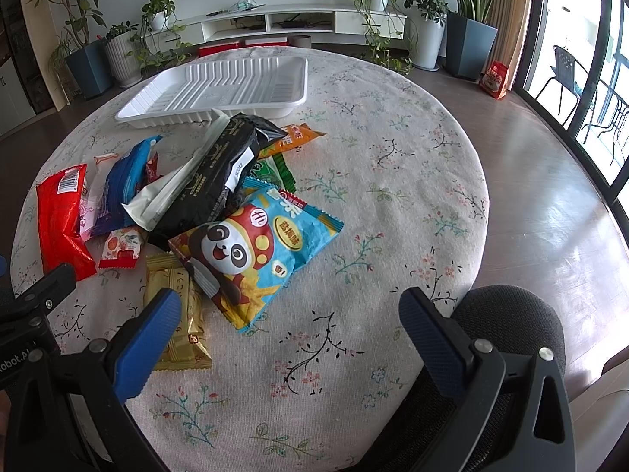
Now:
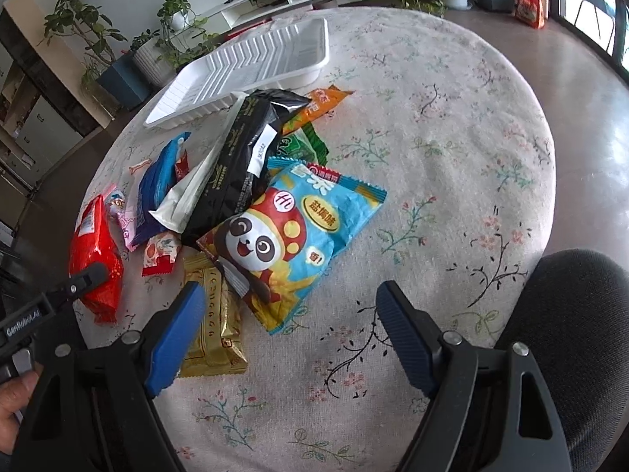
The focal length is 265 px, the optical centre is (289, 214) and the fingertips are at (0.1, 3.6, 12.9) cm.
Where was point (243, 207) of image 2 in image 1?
[216, 216]
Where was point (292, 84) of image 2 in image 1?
[267, 114]
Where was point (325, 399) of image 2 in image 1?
[285, 395]
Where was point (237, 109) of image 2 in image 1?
[221, 126]
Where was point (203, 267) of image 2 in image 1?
[168, 266]
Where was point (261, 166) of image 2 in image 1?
[236, 183]
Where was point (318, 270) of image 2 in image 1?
[281, 281]
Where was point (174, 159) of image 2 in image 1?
[146, 159]
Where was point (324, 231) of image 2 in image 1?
[288, 249]
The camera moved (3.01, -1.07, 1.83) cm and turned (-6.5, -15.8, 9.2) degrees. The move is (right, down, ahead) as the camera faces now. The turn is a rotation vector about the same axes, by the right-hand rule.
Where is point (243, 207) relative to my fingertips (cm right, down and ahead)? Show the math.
In image 1: (216, 216)
Lens distortion: small
Corrected for the turn = (216, 216) rotated by (6.5, 15.8, -9.2) degrees = (289, 192)
Shift in x = 289 - 243 = 46 px
Pixels from centre = 289 - 289 = 0 px
Depth = (focal length * move right - pixels from centre * move ahead) / shift = (265 * 3.01 - 0 * 1.83) / 46 = (797.65 - 0) / 46 = 797.65 / 46 = 17.3 cm
Right of the camera = (x - centre x) * depth / focal length = (243 - 289) * 17.3 / 265 = -3.0 cm
Down from the camera = (y - centre y) * depth / focal length = (207 - 214) * 17.3 / 265 = -0.5 cm
Offset = (right, down, depth) - fingertips = (-3.0, -0.5, 17.3) - (0.1, 3.6, 12.9) = (-3.1, -4.1, 4.4) cm
Would the fingertips close on that exact spot? no
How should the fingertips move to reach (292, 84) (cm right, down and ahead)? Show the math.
In image 1: (267, 114)
Lens distortion: too large to triangulate
Depth: about 27.0 cm
Right of the camera: about 0.3 cm
Down from the camera: about -14.5 cm
Offset = (right, down, depth) - fingertips = (0.3, -14.5, 27.0) - (0.1, 3.6, 12.9) = (0.2, -18.1, 14.1) cm
Would the fingertips close on that exact spot? no
